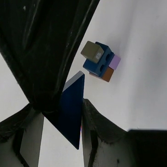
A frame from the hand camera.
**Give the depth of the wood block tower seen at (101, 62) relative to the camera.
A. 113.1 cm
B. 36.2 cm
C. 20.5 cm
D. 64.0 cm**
B. 36.2 cm

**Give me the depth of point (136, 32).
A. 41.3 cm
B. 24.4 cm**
A. 41.3 cm

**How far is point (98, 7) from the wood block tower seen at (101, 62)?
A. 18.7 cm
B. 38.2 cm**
A. 18.7 cm

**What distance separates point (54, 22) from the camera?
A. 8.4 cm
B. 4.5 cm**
A. 8.4 cm

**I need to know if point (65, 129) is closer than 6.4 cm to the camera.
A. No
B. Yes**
A. No

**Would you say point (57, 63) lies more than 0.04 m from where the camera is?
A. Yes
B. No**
A. Yes

